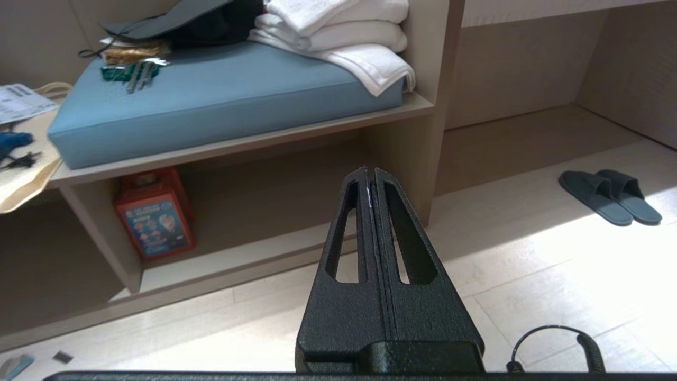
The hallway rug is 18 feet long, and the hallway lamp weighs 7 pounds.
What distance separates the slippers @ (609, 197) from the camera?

The slippers @ (609, 197) sit about 115.4 cm away.

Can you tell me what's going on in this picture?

A black gripper points toward a wooden bench with a blue cushion, folded white towels and a red box underneath, while a pair of dark slippers sits on the floor to the right.

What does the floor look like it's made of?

The floor seems to be made of pale wood or wood-look planks.

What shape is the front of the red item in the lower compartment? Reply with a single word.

Rectangular

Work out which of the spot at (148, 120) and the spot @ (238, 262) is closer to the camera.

The closer one is the spot at (148, 120).

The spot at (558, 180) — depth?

About 125.9 cm.

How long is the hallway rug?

The hallway rug is 18 feet long.

